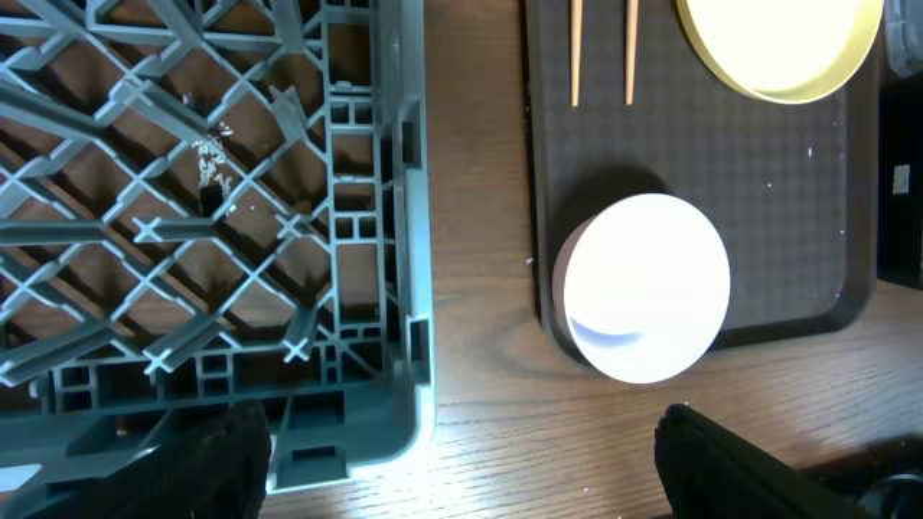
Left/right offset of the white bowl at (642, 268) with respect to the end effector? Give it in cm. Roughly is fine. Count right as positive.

+13

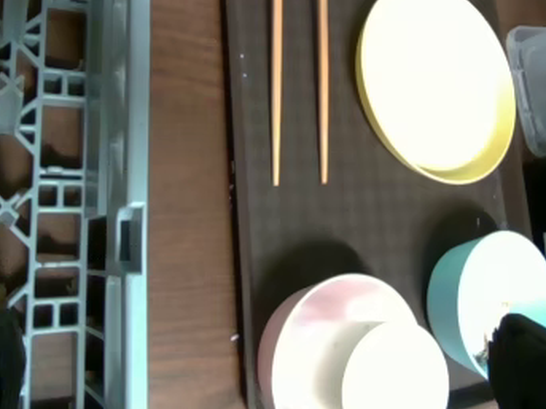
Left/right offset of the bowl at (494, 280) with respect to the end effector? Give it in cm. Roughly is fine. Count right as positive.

+20

